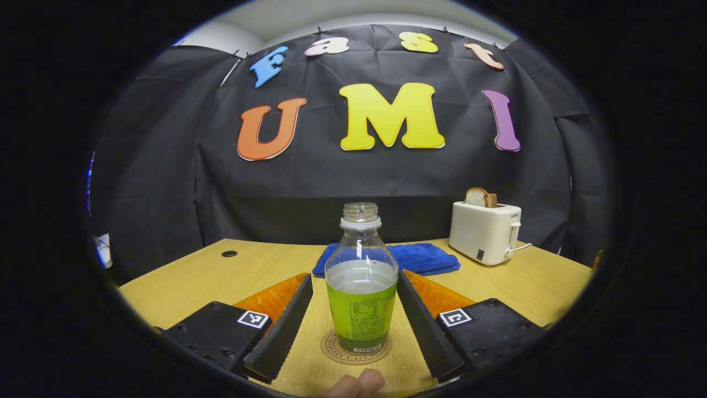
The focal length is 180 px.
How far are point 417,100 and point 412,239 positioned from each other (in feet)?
1.736

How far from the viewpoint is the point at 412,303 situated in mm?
98

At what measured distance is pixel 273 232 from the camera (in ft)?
1.829

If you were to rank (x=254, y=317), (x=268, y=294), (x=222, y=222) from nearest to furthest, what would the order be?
(x=254, y=317), (x=268, y=294), (x=222, y=222)

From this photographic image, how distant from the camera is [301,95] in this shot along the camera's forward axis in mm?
522

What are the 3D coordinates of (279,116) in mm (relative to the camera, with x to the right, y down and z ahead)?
(-271, -351, 531)

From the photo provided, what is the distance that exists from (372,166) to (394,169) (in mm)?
67

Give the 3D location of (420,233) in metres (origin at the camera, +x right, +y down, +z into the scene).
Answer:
(0.219, 0.119, 0.530)

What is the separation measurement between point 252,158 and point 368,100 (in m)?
0.464

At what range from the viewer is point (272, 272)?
0.345 m

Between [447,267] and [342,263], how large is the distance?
33.3 centimetres

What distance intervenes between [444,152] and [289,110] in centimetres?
56.2

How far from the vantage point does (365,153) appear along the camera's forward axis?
1.660 feet

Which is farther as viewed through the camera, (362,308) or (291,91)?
(291,91)

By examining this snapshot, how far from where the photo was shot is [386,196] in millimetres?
507

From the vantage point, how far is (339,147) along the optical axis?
0.512 meters

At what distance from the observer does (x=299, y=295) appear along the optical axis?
10.6cm

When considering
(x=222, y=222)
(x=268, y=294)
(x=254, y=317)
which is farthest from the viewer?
(x=222, y=222)

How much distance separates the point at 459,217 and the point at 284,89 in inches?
32.42

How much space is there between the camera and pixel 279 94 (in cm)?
53.3

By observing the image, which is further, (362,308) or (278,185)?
(278,185)

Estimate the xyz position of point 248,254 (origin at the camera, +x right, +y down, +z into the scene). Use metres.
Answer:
(-0.318, 0.180, 0.439)

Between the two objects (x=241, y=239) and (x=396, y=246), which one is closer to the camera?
(x=396, y=246)
